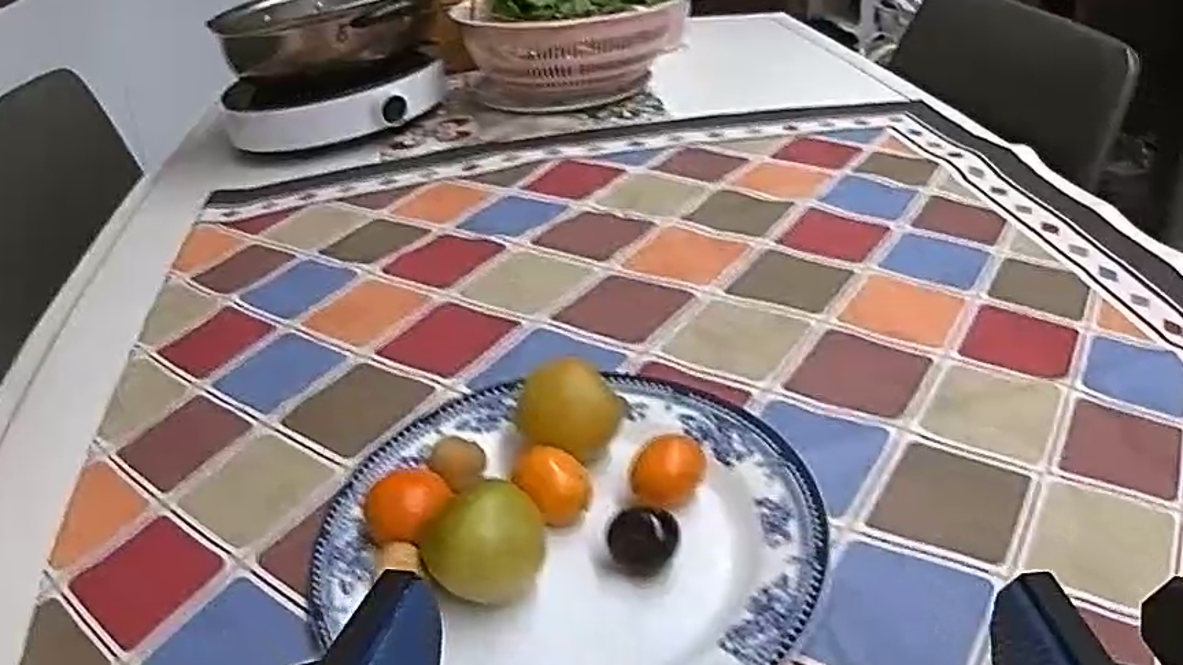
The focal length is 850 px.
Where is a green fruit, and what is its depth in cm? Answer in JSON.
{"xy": [485, 545], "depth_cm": 29.9}
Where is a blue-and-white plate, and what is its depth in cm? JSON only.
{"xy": [606, 662], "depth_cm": 29.8}
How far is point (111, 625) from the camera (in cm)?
29.5
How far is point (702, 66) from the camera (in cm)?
97.0
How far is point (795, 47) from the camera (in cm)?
105.4
